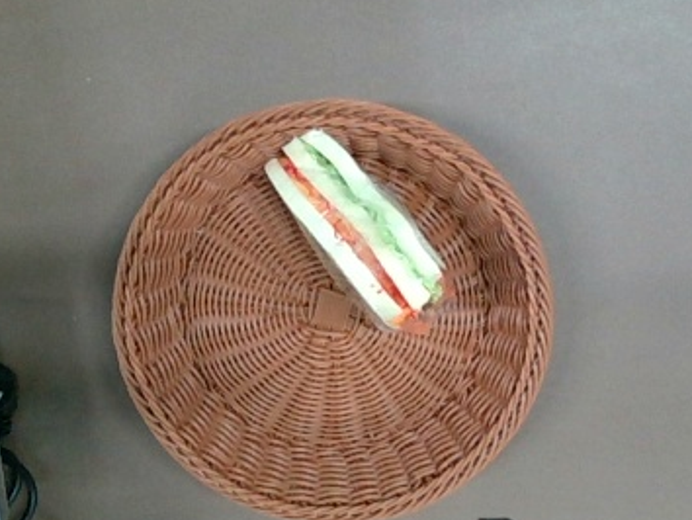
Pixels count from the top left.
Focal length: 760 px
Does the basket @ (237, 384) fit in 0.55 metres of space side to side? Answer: Yes
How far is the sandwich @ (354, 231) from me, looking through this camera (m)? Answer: Approx. 0.444 metres
